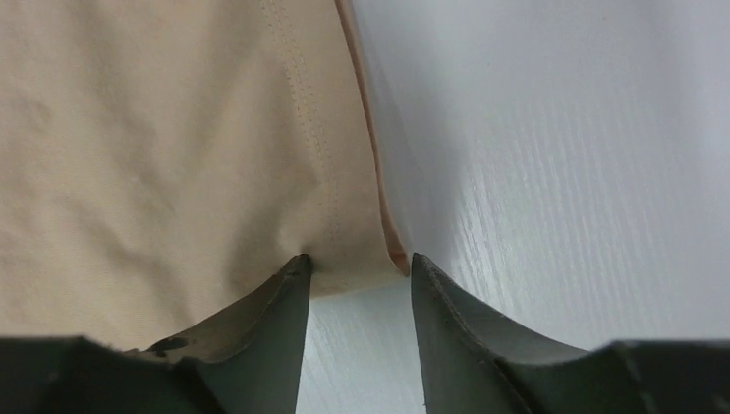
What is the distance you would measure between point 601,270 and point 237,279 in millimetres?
131

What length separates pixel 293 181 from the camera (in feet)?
0.47

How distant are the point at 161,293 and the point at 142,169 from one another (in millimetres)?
47

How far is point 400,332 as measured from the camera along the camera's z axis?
0.516 feet

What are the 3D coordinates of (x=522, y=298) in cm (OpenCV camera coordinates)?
(5.7, 3.3, 15.3)

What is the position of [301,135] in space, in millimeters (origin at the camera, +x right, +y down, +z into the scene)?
(-21, -23, 139)

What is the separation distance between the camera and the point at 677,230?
146mm

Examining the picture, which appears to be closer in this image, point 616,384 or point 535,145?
point 616,384

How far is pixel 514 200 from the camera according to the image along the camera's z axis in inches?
5.74

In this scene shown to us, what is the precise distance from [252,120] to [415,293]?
0.08m

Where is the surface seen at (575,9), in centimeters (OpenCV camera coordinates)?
(6.6, -6.2, 13.3)

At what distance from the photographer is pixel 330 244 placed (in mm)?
144

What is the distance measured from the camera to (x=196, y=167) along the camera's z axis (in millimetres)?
148

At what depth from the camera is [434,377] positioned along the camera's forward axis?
0.10m

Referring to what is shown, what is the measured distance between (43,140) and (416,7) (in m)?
0.14

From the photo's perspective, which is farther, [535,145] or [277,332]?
[535,145]

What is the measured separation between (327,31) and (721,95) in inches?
5.06

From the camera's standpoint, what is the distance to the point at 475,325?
0.274ft

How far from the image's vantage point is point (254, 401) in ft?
0.23

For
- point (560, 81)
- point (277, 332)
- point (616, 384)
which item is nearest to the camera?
point (616, 384)

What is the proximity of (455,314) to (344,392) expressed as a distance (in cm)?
9.3

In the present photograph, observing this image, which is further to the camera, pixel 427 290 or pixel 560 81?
pixel 560 81

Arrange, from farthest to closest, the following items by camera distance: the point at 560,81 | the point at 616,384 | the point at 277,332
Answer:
1. the point at 560,81
2. the point at 277,332
3. the point at 616,384
